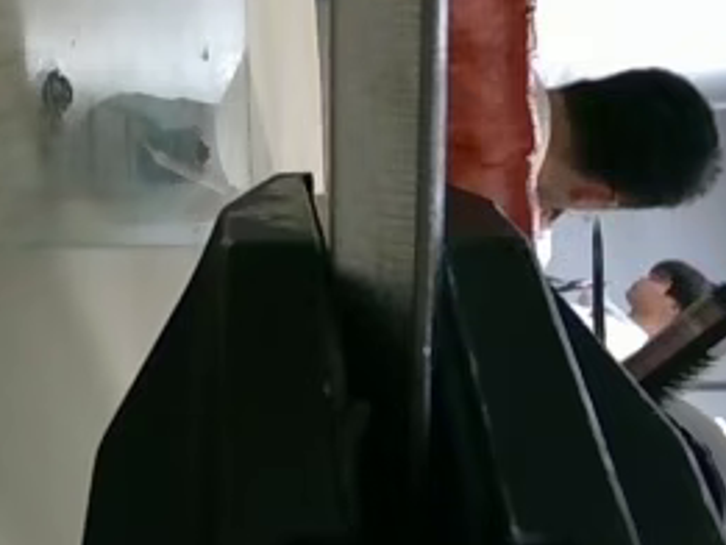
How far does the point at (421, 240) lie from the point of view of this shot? Approximately 6.6 cm.
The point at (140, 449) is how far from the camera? Approximately 6.4 cm.
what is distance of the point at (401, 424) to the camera Approximately 6.8 cm.
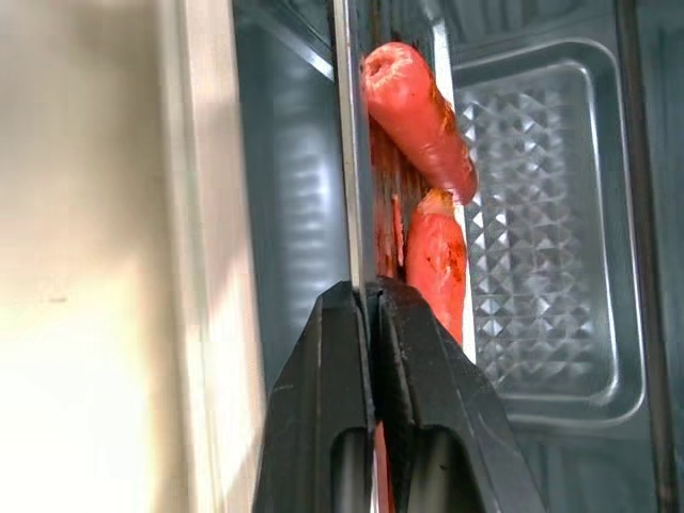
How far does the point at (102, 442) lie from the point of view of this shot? Approximately 15.2 cm.
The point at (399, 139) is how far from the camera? Approximately 13.4 cm.
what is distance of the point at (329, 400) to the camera Approximately 6.1 cm.
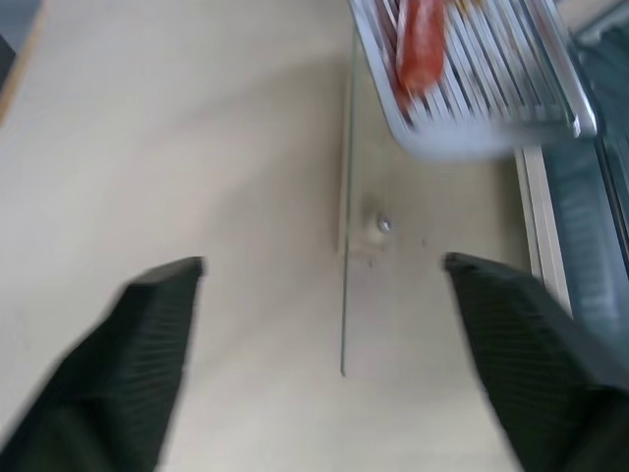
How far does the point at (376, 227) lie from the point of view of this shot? Approximately 24.5 cm.
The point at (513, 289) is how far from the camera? Approximately 7.3 cm.
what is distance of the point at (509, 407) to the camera Approximately 7.2 cm.
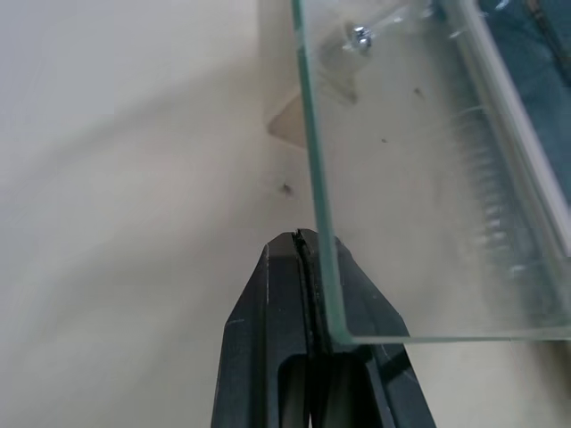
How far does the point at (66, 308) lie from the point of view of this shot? Approximately 10.2 cm.
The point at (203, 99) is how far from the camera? Approximately 15.7 cm.
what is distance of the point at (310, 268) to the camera Approximately 7.4 cm.
